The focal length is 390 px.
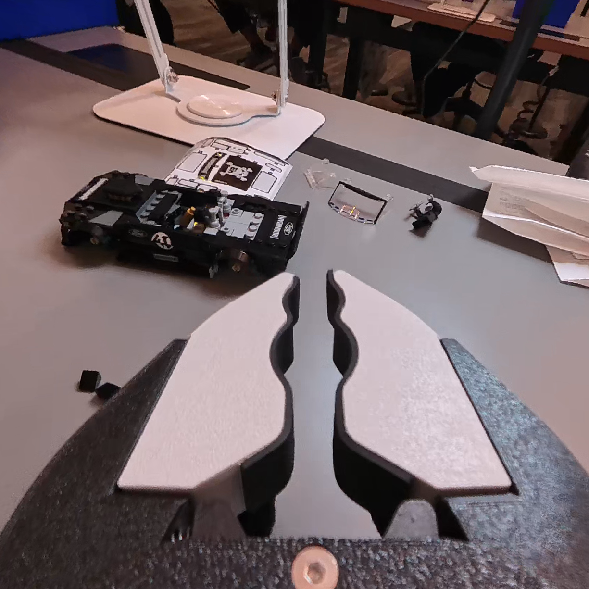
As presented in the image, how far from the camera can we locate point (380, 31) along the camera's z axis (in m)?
1.469

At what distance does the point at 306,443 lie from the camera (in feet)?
0.621

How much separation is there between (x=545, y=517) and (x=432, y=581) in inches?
0.92

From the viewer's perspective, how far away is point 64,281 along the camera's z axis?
0.833ft

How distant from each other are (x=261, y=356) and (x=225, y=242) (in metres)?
0.173

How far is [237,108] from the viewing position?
18.14 inches

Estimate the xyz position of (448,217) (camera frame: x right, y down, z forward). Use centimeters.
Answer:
(14.3, -7.2, 35.2)

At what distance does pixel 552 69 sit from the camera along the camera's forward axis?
125.8 cm

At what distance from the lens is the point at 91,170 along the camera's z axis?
349 millimetres

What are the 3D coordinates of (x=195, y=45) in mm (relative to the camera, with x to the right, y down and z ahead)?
(-742, -1889, 3019)

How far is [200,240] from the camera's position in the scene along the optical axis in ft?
0.830

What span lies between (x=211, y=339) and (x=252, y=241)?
168mm

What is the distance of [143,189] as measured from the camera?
0.288 metres

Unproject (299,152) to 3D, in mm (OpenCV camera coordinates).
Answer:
(6, -153, 418)

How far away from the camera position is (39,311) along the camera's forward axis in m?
0.234
